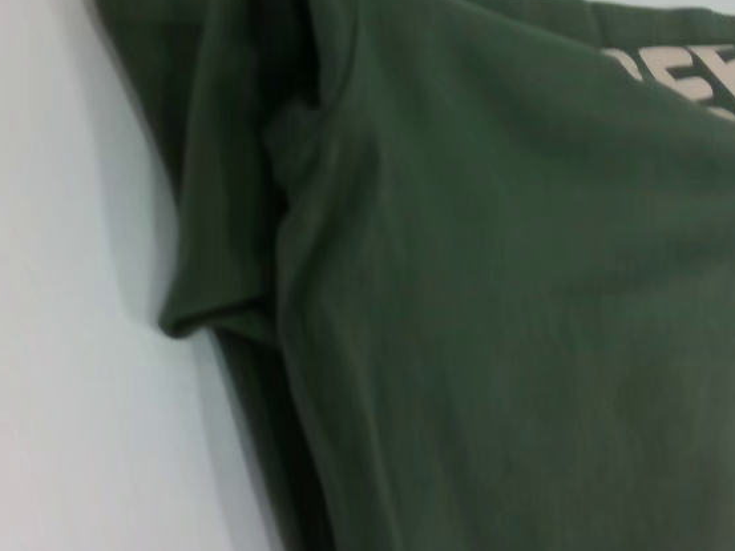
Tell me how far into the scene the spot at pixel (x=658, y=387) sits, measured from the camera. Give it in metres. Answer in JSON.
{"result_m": 0.317}
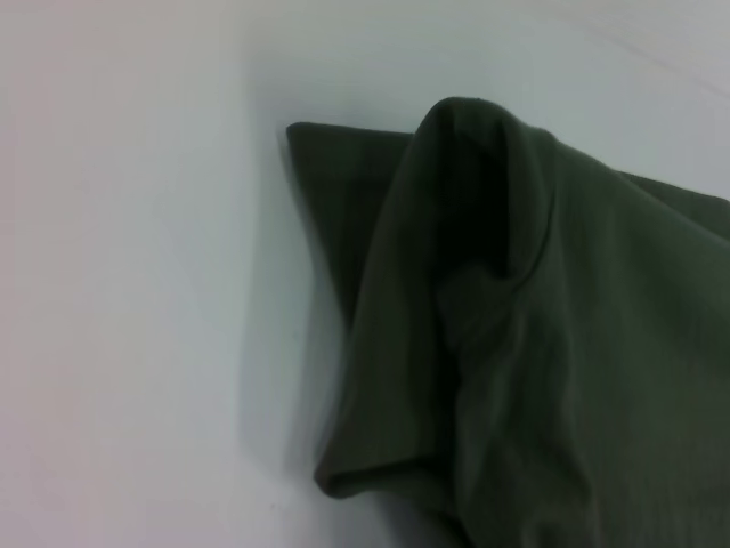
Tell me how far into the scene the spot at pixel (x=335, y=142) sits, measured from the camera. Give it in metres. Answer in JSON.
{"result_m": 0.220}
